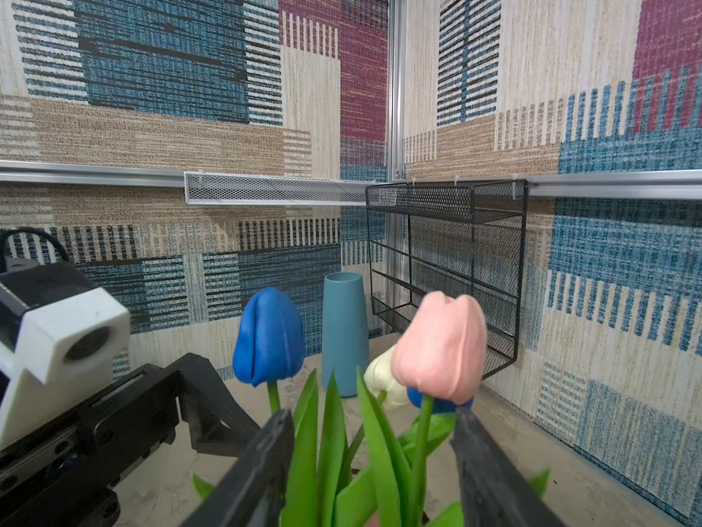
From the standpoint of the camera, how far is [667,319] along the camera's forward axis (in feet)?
1.146

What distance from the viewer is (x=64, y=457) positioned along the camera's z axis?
179 millimetres

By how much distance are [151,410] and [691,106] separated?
588mm

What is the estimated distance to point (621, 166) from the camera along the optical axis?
37.0cm

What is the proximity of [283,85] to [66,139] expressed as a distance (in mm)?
391

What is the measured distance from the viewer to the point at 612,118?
370mm

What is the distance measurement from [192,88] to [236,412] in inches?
23.73

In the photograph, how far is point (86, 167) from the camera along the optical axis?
0.526 metres

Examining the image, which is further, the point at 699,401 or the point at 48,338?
the point at 699,401

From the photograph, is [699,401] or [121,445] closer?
[121,445]

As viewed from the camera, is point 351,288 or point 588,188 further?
point 351,288

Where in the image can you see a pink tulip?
(441,346)

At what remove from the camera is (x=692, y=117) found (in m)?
0.306

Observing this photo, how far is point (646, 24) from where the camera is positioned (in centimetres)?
32.8

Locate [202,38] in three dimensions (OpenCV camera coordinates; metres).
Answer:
(-0.279, -0.400, 0.581)

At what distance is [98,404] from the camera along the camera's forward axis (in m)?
0.189

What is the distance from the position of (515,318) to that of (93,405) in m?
0.565

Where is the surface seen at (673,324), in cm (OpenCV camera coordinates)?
(40.9, 7.2, 34.5)
